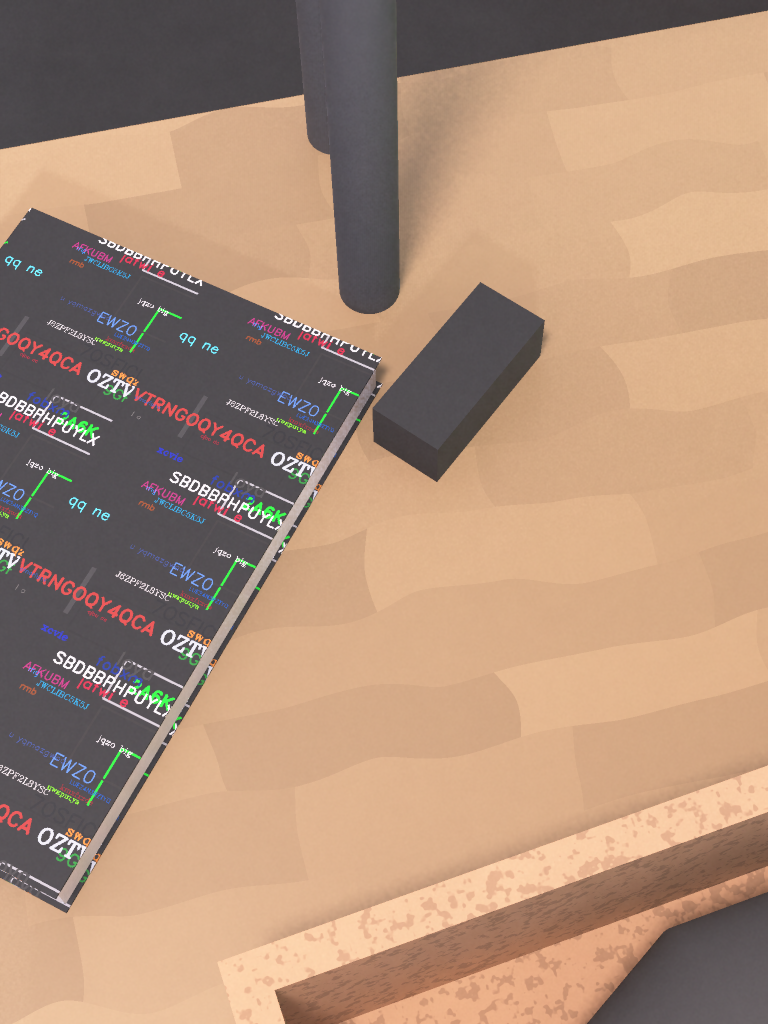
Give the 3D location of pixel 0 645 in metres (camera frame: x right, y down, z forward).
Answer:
(-0.120, 0.042, 0.524)

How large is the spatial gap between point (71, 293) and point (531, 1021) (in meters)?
0.287

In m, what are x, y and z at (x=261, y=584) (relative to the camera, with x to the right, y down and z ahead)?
(-0.040, 0.024, 0.551)

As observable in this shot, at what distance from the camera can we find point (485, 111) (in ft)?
2.102

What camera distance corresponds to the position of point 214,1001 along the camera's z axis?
49.2 cm

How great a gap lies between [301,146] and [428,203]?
5.5cm

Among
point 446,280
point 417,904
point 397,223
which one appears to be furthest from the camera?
point 446,280

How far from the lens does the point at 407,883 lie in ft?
1.662

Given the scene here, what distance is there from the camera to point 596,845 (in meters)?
0.435

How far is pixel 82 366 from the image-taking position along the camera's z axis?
1.871ft

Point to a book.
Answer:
(135, 516)

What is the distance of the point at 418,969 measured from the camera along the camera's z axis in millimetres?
458

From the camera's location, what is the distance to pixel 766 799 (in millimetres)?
440

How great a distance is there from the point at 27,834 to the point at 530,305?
25.3cm

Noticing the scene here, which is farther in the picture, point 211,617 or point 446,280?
point 446,280

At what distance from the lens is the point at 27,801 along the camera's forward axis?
19.74 inches

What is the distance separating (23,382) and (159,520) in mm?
72

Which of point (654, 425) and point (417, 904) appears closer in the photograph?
point (417, 904)
